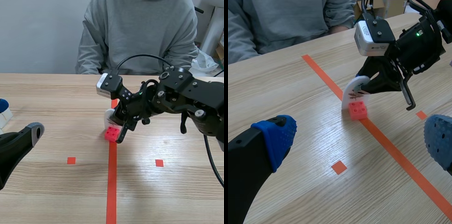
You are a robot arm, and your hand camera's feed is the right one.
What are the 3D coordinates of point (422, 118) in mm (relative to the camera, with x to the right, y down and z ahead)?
(179, 14, 391)

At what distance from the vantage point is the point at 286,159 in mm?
330

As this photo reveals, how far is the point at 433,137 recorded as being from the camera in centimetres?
10.0

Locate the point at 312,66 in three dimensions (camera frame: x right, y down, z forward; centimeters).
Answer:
(-7.4, -12.3, 49.6)

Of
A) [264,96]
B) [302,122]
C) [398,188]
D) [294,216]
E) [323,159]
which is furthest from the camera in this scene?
[264,96]

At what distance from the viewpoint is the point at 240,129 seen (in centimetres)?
36.8

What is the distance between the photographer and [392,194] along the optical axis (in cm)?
29.3

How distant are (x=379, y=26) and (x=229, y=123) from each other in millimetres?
336

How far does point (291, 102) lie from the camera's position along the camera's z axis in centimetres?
41.3

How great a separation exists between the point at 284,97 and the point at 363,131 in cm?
19.6

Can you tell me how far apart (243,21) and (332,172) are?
56.9 centimetres

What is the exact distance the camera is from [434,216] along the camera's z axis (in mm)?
272

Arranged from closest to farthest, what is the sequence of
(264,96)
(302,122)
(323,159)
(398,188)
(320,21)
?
(398,188) → (323,159) → (302,122) → (264,96) → (320,21)

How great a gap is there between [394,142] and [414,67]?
149 millimetres

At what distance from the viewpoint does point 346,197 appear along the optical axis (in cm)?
29.0

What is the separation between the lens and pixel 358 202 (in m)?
0.285

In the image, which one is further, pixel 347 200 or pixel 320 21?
pixel 320 21

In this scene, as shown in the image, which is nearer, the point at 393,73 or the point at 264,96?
the point at 393,73

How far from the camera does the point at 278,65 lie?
1.625 feet

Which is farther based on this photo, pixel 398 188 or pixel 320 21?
pixel 320 21

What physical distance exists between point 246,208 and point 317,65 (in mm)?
451

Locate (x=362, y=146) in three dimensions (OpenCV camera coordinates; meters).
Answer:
(0.043, 0.066, 0.348)

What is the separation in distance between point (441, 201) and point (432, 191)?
19mm
